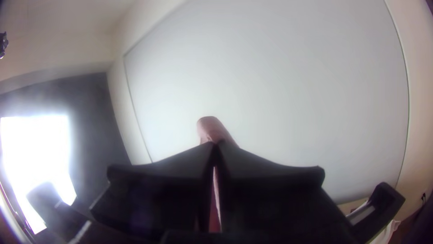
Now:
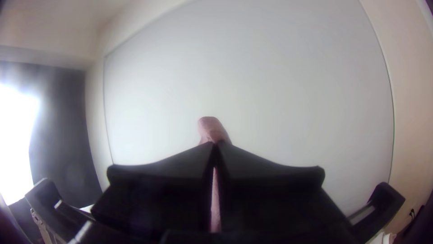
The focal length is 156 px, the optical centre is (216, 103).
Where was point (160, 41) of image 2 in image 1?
[178, 36]
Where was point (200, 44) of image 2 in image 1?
[220, 35]
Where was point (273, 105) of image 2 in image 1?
[296, 92]
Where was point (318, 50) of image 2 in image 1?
[335, 35]
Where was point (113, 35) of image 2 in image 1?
[127, 34]
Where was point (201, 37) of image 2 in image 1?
[220, 28]
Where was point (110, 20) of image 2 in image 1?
[120, 20]
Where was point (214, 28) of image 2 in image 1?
[230, 18]
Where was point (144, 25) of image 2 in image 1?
[157, 21]
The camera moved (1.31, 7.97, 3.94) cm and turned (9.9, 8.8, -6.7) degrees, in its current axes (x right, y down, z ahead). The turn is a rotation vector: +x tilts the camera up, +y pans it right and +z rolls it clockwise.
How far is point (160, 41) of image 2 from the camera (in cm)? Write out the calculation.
Same point in image 1: (178, 36)
Lens distortion: too large to triangulate
Estimated depth ≈ 80.6 cm
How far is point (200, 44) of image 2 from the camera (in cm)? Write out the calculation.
Same point in image 1: (220, 35)
Lens distortion: too large to triangulate
Estimated depth ≈ 69.9 cm
